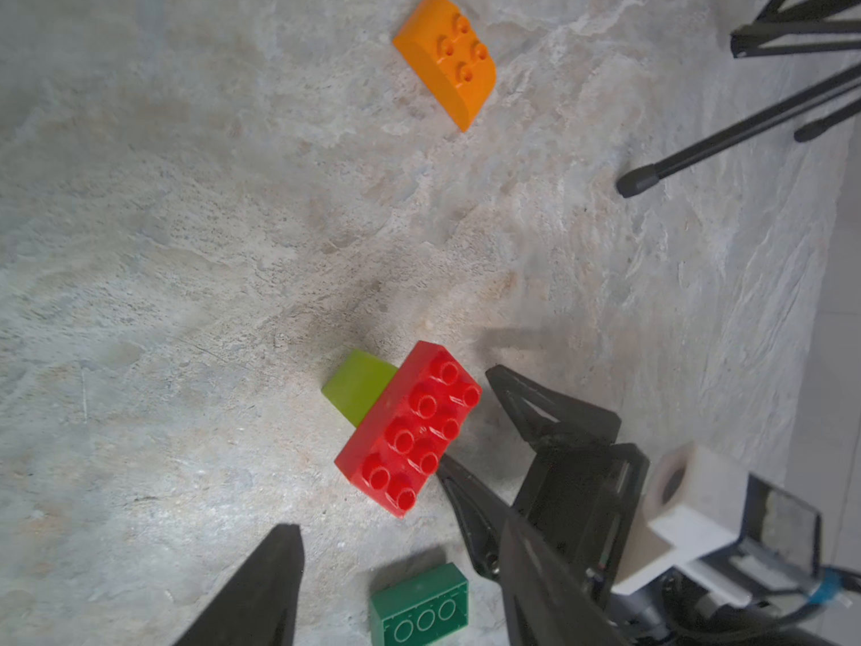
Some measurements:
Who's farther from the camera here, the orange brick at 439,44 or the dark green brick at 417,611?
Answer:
dark green brick
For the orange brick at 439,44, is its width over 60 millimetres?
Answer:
No
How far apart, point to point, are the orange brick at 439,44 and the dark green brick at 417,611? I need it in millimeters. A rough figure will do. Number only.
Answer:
307
